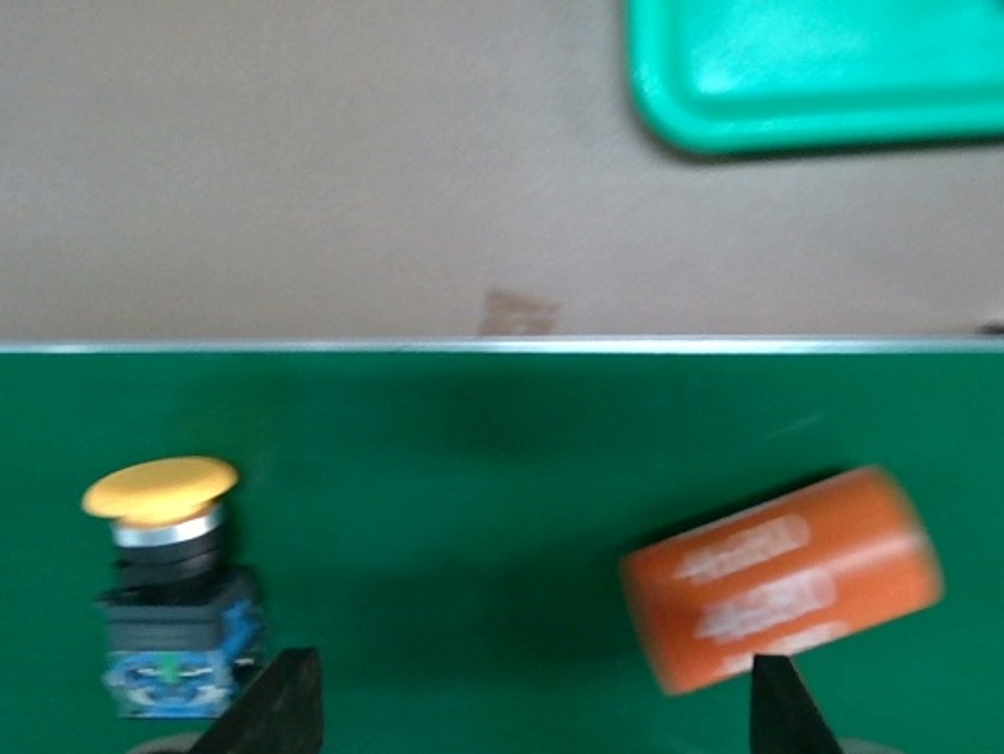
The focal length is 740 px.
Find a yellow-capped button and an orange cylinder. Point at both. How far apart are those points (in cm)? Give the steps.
Yellow-capped button: pixel (162, 492), depth ≈ 21.7 cm
Orange cylinder: pixel (824, 563), depth ≈ 21.0 cm
Gap in the image plane ≈ 19.5 cm
Depth gap = 21.7 - 21.0 = 0.7 cm
Distance = √(gap in the image plane² + depth gap²) = √(19.5² + 0.7²) = 19.5 cm
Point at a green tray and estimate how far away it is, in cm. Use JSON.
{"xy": [872, 42], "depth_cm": 27.7}
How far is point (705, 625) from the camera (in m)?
0.21
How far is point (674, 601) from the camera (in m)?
0.21
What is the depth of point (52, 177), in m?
0.29
